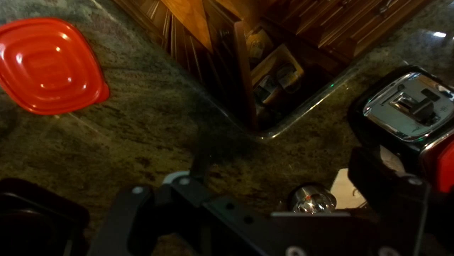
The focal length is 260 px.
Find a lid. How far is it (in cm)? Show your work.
Position in the image: (50, 65)
Endpoints: (54, 18), (54, 114)
Size in pixels = 114 - 18 = 96 px
Physical size ≈ 16.6 cm
Depth = focal length × physical size / size in pixels = 260 × 16.6 / 96 = 45.0 cm
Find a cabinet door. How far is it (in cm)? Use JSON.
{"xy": [244, 70], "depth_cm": 55.7}
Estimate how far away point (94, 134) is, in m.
0.52
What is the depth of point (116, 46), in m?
0.44
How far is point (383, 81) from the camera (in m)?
0.55
